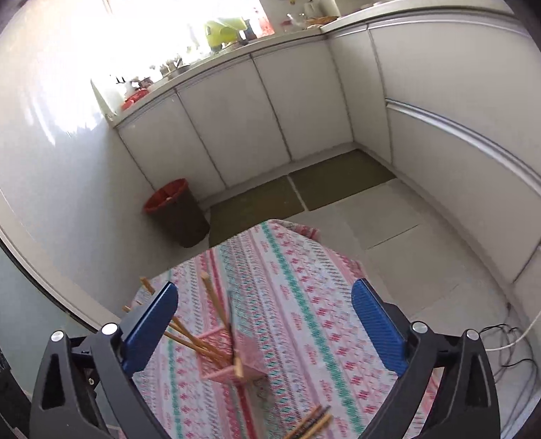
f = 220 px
**Question:** How far away does the point at (274, 191) sit from the point where this was shot (millimeters)?
**Answer:** 1187

**Question:** Is the point at (91, 115) more in the foreground than the point at (156, 146)?
**Answer:** Yes

**Question:** I'd like the distance from the camera to the point at (288, 166). Give it in millimeters.
**Answer:** 1205

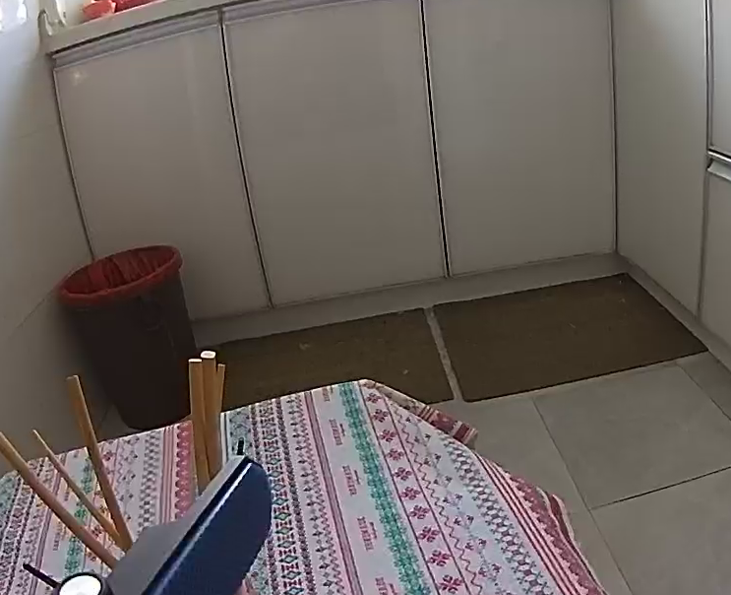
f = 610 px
**Question:** How far away does the point at (509, 20) sit from the point where this was shot (millimeters)?
**Answer:** 1092

**Question:** Is the point at (471, 491) more in the foreground than the point at (466, 390)?
**Answer:** Yes

**Question:** I'd like the distance from the camera to the point at (293, 55). Give it in millimeters.
**Answer:** 1116

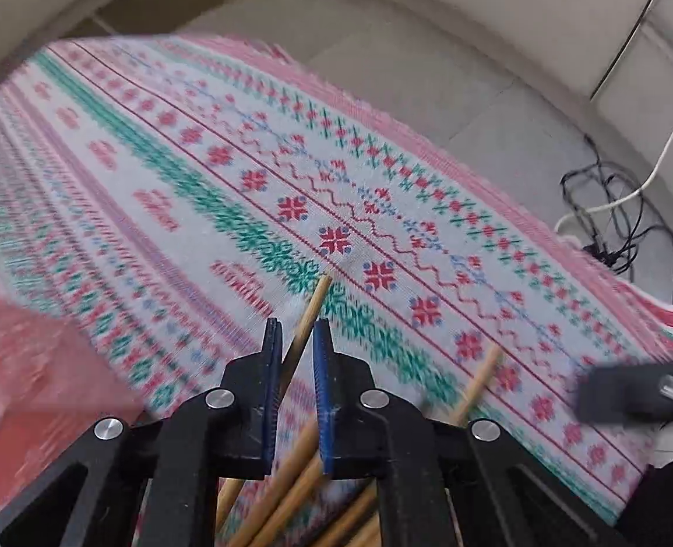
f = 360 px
**Question:** How far away does the point at (62, 49) sit from the point where this was shot (millimeters)?
**Answer:** 219

**Question:** Is the point at (295, 23) more in the foreground than the point at (333, 197)?
**Answer:** No

**Question:** I'd like the distance from the camera to the point at (592, 370). Give it in millimeters.
**Answer:** 157

